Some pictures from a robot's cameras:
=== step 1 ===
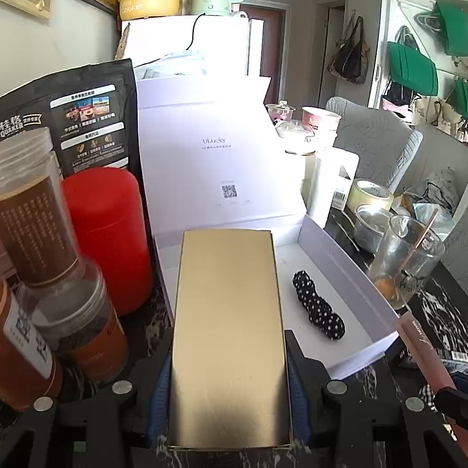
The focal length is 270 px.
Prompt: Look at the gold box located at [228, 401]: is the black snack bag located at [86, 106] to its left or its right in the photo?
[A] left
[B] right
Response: [A] left

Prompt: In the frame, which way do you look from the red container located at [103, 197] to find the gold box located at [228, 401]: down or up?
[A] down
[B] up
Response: [A] down

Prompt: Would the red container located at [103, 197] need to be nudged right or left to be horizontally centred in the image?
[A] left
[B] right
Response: [B] right

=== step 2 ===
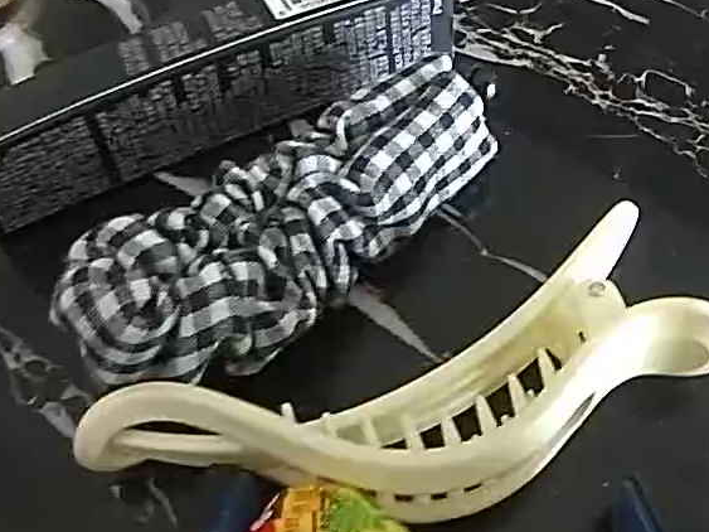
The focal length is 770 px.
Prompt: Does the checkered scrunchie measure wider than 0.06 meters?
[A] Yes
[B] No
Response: [B] No

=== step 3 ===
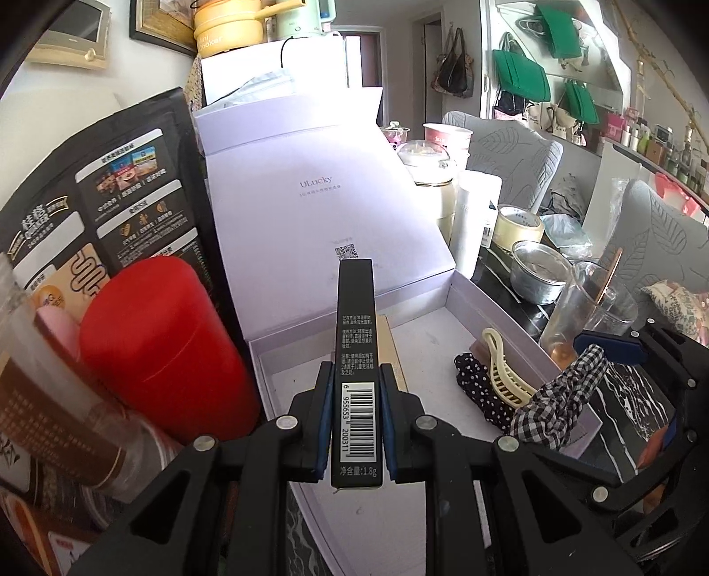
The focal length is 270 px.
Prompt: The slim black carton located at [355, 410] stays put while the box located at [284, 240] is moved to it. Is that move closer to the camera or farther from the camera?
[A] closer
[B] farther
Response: [A] closer

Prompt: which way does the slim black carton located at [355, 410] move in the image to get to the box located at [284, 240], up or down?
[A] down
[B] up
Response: [B] up

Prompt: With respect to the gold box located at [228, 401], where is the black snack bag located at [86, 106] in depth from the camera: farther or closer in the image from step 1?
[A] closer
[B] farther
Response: [B] farther

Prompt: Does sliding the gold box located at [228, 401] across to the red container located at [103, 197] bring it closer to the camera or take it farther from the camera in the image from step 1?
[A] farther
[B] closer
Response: [A] farther

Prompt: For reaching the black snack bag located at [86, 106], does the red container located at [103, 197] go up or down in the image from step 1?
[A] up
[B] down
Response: [A] up

